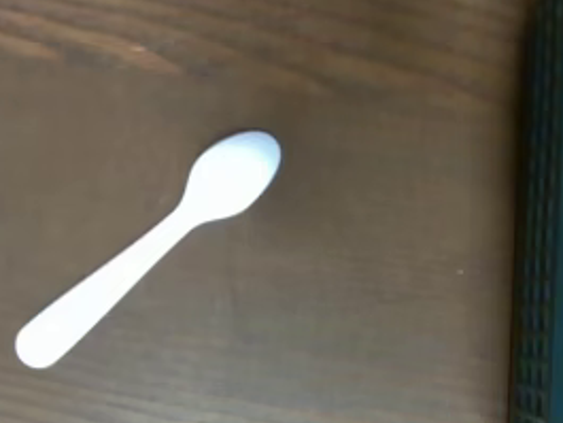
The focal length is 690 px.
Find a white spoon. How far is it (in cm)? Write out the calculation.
Pixel: (236, 164)
Edge pixels: (31, 367), (270, 137)
Size in the image = √((270 - 31)² + (367 - 137)²) = 332 px
Actual size ≈ 15.9 cm
Distance = focal length · actual size / size in the image = 690 · 15.9 / 332 = 33.0 cm
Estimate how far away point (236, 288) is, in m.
0.338
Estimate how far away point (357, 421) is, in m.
0.339
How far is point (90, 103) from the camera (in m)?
0.337
